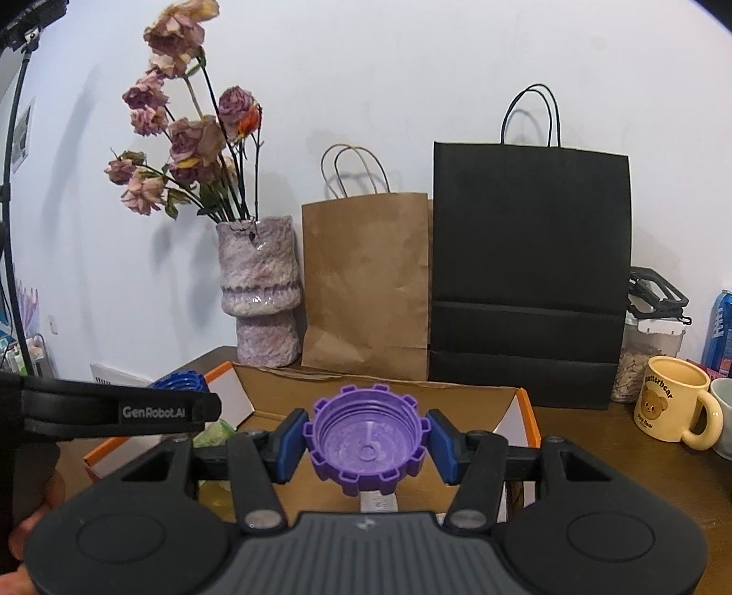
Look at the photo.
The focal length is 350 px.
depth check: the purple toothed cap at pixel <366, 437> vs point <89, 244>, which is farther
A. the purple toothed cap at pixel <366, 437> B. point <89, 244>
B
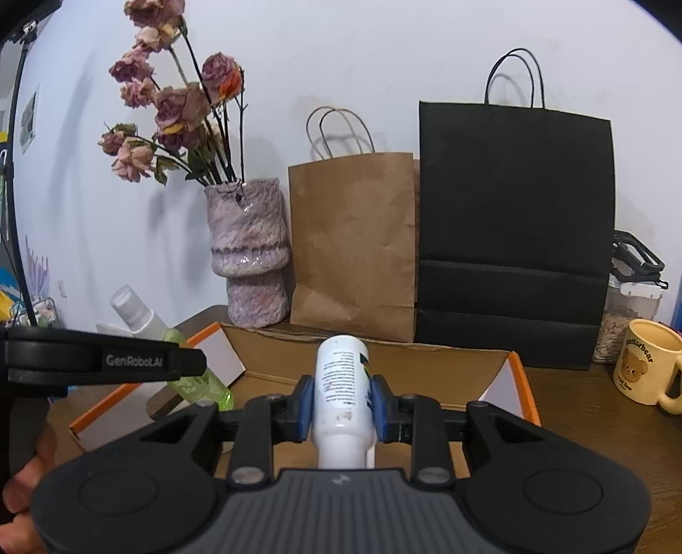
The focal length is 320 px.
depth check: the white bottle at pixel <341, 392> vs point <538, 122>, which is farther
A. point <538, 122> B. the white bottle at pixel <341, 392>
A
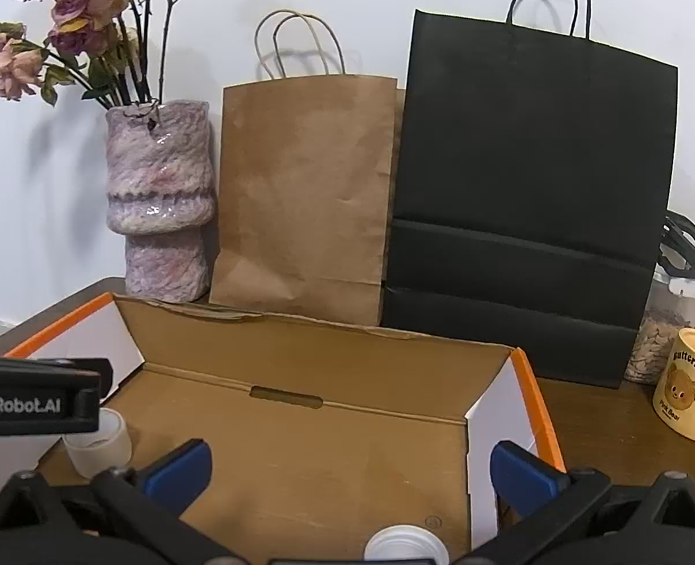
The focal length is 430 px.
depth check: the jar at pixel <679, 323> vs point <302, 523>, which is farther
A. point <302, 523> B. the jar at pixel <679, 323>
B
